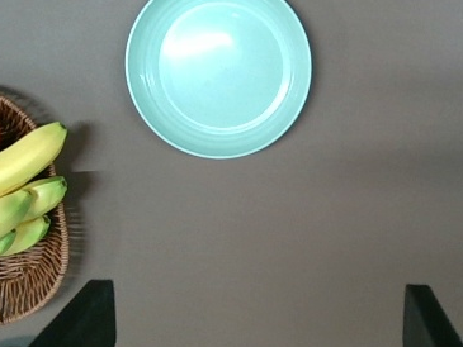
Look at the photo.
gripper-frame up/down to the mint-green plate @ [218, 51] (cm; use signs: + is up)	11.1
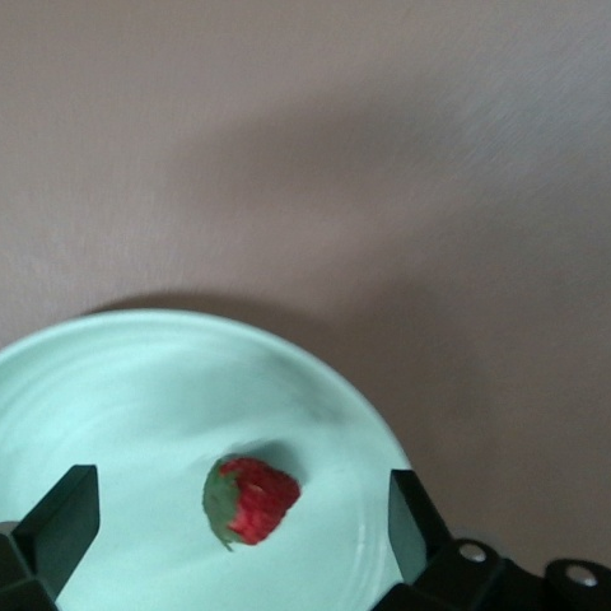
gripper-frame up/down to the mint-green plate @ [143, 395] (cm; positive means up)	2.7
